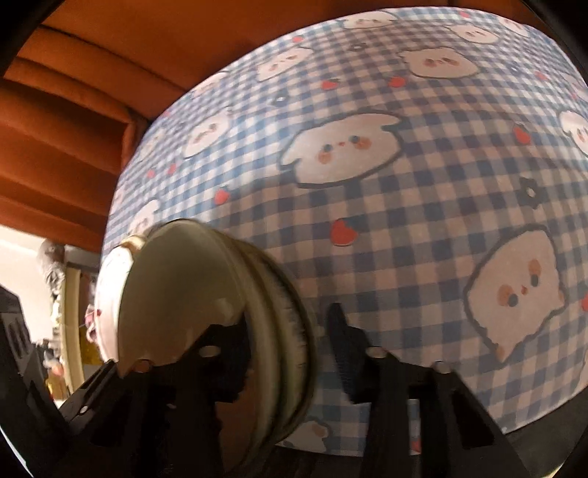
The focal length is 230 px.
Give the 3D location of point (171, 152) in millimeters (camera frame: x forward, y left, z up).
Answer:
(329, 212, 175)

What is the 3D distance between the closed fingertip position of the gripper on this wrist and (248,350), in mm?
51

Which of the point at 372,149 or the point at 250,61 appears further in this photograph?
the point at 250,61

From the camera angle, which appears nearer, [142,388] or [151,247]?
[142,388]

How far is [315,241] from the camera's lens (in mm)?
175

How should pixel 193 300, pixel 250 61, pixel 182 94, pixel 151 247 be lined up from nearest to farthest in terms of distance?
pixel 151 247
pixel 193 300
pixel 250 61
pixel 182 94

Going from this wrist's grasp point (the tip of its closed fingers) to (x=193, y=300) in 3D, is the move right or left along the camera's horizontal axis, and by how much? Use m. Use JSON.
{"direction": "left", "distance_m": 0.065}

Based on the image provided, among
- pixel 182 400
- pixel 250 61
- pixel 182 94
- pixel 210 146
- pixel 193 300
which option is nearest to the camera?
pixel 182 400

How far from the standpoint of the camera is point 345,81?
201 mm

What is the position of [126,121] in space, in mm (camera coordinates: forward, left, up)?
(356, 388, 307)

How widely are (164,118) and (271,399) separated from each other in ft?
1.907

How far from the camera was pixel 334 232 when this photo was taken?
17.0 centimetres

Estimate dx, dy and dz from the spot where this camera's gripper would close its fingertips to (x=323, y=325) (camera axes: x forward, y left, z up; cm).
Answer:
(2.9, -2.2, -1.7)

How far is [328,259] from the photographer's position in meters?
0.168

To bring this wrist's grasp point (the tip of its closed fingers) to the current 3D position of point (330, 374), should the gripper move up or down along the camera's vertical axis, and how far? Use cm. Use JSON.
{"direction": "down", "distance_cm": 5.3}

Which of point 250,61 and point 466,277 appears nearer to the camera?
point 466,277

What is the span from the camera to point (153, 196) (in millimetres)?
318

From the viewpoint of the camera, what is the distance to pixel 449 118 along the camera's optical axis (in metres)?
0.142

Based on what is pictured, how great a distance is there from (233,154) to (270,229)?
12.0cm

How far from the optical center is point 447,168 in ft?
0.454

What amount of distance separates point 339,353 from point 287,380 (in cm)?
2.3

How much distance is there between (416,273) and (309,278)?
79 mm

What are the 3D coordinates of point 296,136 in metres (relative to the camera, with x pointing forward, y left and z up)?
(0.209, -0.004, 0.118)

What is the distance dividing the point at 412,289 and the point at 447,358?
57 millimetres

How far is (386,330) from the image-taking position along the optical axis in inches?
5.44

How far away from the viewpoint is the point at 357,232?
16.2cm

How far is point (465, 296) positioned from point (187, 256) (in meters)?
0.179
